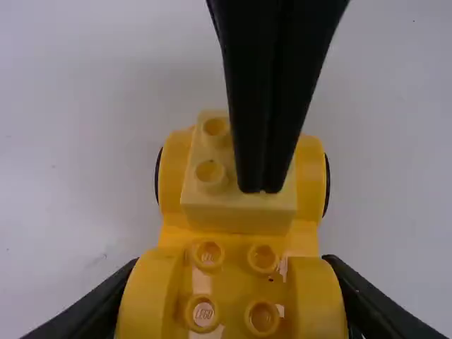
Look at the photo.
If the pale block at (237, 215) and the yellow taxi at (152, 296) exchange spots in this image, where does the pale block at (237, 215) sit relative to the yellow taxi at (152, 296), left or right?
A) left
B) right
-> A
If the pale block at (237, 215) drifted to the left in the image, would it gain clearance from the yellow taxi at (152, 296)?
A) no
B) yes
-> A
